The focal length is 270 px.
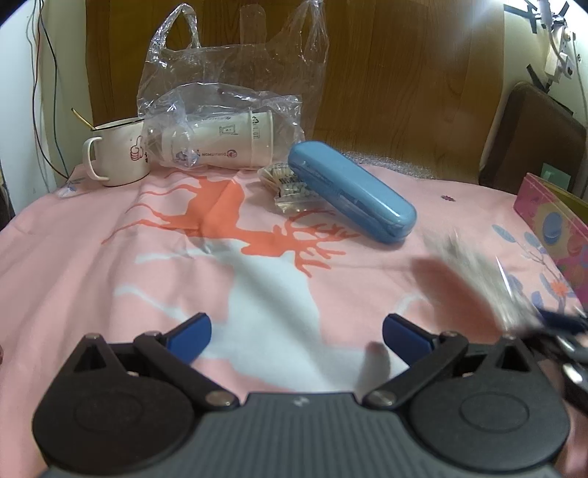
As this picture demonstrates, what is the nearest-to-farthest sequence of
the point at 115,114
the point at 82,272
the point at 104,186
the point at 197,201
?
the point at 82,272, the point at 197,201, the point at 104,186, the point at 115,114

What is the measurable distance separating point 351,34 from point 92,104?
18.56 inches

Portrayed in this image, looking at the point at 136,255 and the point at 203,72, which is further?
the point at 203,72

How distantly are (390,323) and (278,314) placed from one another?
6.6 centimetres

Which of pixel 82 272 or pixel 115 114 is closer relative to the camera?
pixel 82 272

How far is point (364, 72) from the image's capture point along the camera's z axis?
35.7 centimetres

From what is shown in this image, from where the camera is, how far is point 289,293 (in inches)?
6.82

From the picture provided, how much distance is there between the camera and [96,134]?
261 millimetres

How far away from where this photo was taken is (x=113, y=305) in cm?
13.9

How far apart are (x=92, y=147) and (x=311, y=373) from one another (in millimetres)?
367

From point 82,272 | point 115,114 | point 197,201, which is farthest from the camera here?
point 115,114

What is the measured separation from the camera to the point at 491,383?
0.179 feet

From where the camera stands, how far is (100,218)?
0.23m

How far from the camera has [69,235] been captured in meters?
0.20

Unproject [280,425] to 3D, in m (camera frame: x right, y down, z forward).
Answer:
(-0.004, 0.038, 0.051)

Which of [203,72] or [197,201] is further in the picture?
[203,72]

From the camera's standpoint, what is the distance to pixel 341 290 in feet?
0.60

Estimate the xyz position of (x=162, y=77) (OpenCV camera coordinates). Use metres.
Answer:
(-0.195, -0.246, 0.291)

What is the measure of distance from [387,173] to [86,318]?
405mm

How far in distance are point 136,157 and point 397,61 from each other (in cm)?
41.9

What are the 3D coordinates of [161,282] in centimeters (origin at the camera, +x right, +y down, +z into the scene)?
(-9.4, 2.1, 16.7)

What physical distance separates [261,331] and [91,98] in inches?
20.85

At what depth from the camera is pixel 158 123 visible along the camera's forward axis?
284 millimetres
